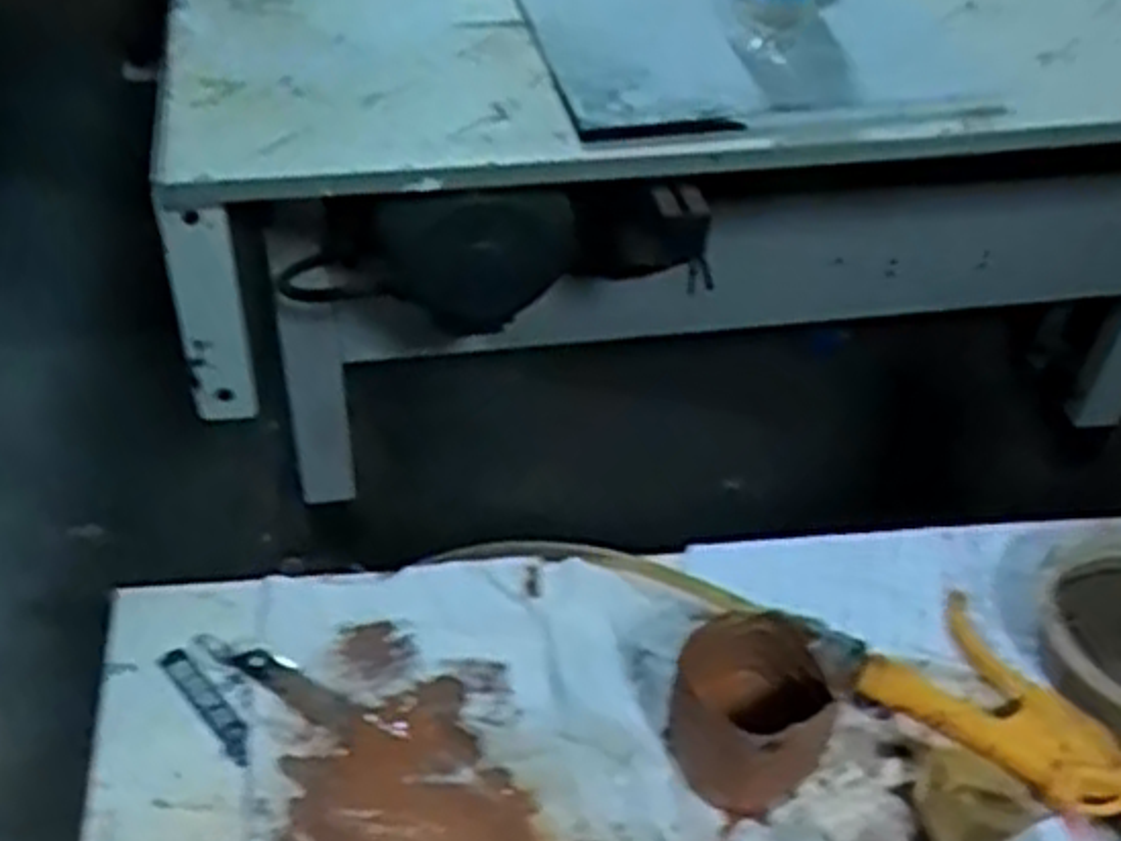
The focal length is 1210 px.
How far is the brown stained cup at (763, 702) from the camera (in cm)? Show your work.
Endpoints: (752, 611), (752, 818)
True size ≈ 9.0 cm
Size in the image = 818 − 611 = 207 px
Depth = focal length × true size / size in the image = 1210 × 9.0 / 207 = 52.6 cm
